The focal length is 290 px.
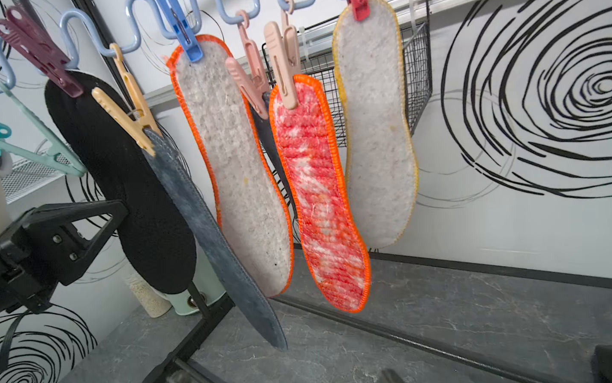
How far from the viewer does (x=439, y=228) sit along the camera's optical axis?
1.829ft

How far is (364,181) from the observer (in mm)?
283

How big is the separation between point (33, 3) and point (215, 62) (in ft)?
2.305

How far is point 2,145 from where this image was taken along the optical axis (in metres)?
0.235

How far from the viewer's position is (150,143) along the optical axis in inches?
8.64

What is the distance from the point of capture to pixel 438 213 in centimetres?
54.8

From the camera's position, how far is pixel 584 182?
43.3 cm

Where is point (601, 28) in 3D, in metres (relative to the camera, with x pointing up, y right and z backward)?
(0.168, 0.329, -0.362)

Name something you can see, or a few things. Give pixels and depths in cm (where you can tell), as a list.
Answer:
- maroon peg [35, 44]: 19.0 cm
- dark grey insole [212, 235]

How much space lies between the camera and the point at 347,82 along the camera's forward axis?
259 mm

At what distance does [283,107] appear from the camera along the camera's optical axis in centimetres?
24.4

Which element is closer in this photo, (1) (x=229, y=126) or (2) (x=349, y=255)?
(1) (x=229, y=126)

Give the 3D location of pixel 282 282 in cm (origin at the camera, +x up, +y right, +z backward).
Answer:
(-9.2, -2.7, -30.5)

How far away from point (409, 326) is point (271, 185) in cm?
32.7

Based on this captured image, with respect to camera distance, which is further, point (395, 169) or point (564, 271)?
point (564, 271)

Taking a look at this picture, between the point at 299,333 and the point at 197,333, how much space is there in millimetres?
208

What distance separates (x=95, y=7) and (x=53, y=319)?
0.701m
